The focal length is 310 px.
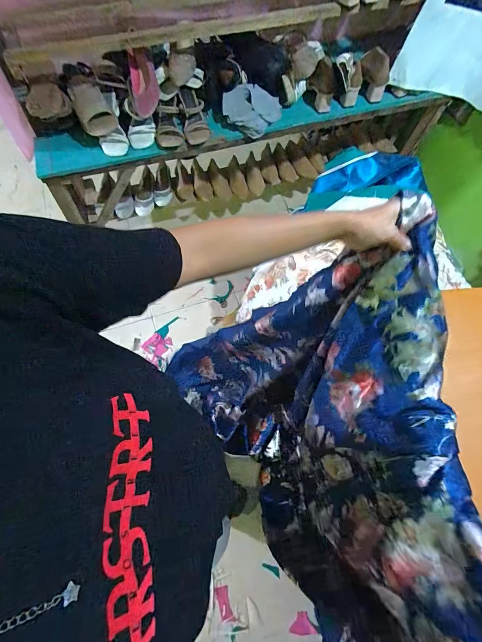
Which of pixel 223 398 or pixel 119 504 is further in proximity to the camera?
pixel 223 398

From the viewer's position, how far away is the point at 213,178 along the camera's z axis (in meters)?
1.462

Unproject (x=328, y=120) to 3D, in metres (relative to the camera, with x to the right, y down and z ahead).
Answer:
(0.310, -0.719, 1.105)

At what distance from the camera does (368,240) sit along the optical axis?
1.407ft

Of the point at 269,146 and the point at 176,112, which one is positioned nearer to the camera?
the point at 176,112

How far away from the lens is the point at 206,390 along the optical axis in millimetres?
1279

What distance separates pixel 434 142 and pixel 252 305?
3.515 feet

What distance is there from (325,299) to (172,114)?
856mm

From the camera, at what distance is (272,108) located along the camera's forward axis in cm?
102.6

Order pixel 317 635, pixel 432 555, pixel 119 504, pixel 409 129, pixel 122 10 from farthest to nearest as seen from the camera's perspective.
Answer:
1. pixel 409 129
2. pixel 317 635
3. pixel 122 10
4. pixel 432 555
5. pixel 119 504

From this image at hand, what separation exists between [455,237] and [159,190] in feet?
4.598

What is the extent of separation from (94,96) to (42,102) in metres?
0.164

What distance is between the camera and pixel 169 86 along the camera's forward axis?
98.2 centimetres

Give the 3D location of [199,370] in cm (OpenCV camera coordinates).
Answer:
(-17.0, 19.9, 126.6)

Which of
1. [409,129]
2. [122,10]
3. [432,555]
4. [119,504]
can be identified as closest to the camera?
[119,504]

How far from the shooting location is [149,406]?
1.276 m

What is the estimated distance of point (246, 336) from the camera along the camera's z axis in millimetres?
868

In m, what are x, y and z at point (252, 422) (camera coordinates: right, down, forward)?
(0.040, 0.393, 1.228)

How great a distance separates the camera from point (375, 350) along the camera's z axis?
505 mm

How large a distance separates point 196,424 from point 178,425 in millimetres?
77

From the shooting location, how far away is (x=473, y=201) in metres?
1.406

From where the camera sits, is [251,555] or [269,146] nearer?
[251,555]

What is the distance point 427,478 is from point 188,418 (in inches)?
37.89
